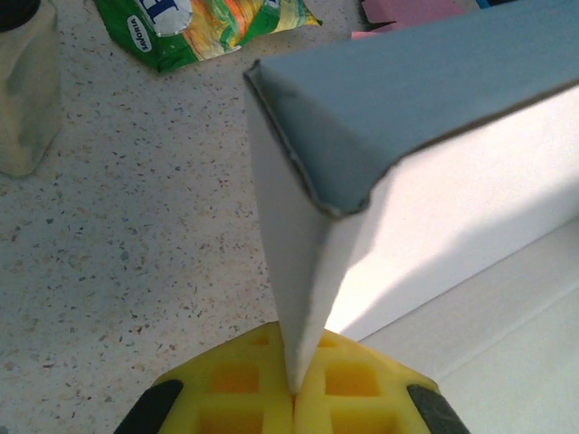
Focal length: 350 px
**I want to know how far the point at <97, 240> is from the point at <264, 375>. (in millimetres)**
About 151 millimetres.

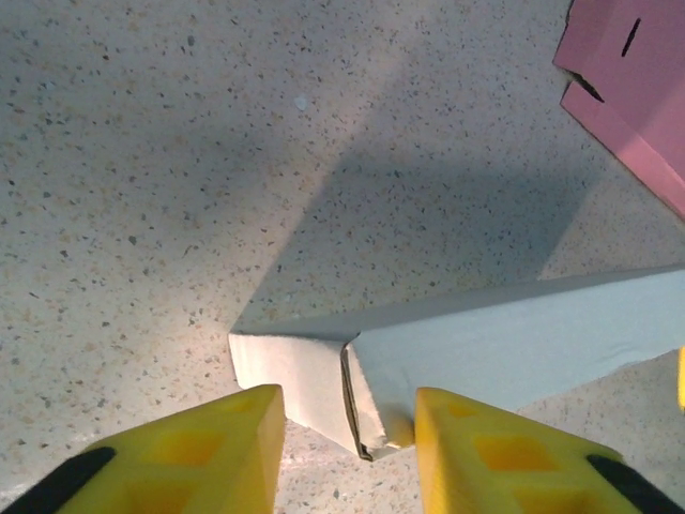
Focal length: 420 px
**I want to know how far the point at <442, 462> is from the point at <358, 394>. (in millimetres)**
About 37 millimetres.

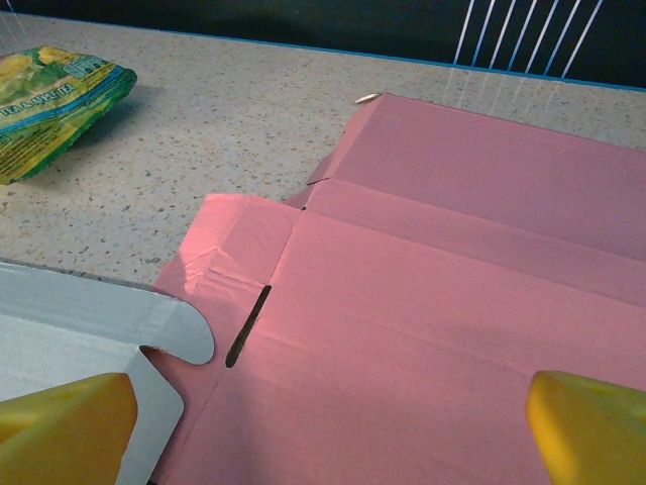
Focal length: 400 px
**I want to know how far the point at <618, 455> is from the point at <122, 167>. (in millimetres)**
About 276 millimetres.

